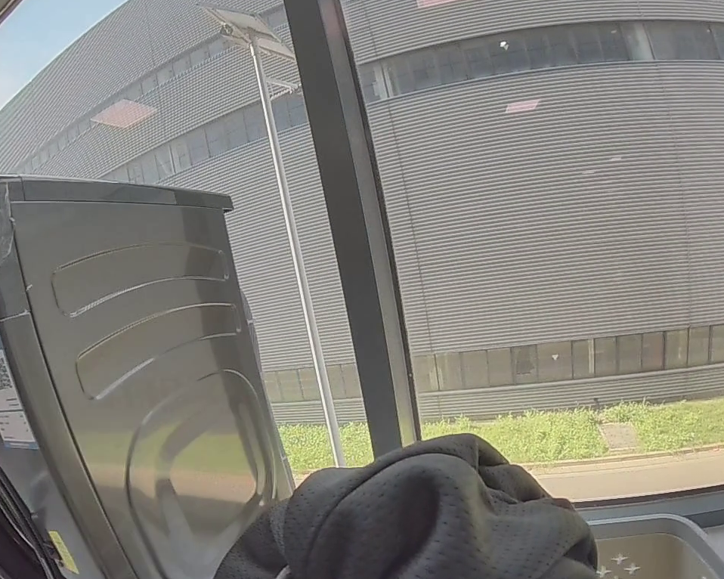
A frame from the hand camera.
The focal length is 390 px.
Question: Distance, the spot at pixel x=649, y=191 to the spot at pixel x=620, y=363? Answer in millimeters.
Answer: around 342 mm

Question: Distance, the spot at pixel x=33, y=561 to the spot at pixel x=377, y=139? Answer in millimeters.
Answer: around 999 mm

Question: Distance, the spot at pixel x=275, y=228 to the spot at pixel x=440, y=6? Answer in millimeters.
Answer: around 565 mm

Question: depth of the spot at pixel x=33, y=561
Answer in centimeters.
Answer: around 41.4 cm

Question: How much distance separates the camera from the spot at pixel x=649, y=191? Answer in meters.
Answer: around 0.658 m

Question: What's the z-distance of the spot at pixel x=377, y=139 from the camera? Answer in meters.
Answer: around 0.771 m

